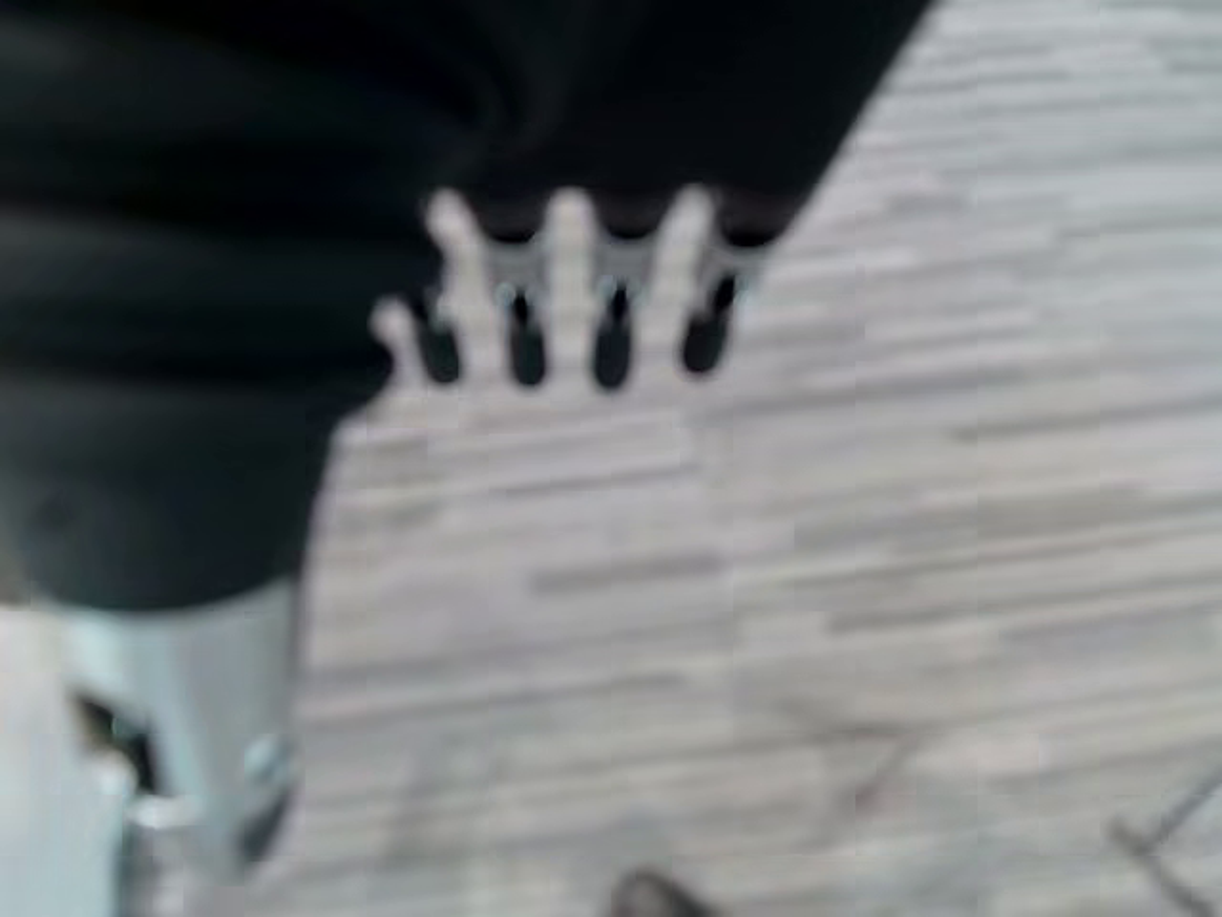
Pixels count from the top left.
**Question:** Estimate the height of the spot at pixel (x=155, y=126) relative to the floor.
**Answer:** It's 57 cm up.

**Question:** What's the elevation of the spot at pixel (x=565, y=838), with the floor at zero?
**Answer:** It's 0 cm up.

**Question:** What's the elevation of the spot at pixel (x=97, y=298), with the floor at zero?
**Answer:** Its height is 55 cm.

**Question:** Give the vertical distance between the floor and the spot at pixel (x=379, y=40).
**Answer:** It's 57 cm up.

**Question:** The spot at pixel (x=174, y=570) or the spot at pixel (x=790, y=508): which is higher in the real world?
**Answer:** It's the spot at pixel (x=174, y=570).

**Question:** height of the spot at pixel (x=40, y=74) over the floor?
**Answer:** Its height is 58 cm.

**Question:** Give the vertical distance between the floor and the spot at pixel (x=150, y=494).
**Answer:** It's 51 cm up.

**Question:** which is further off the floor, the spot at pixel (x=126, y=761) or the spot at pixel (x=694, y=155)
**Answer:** It's the spot at pixel (x=694, y=155).

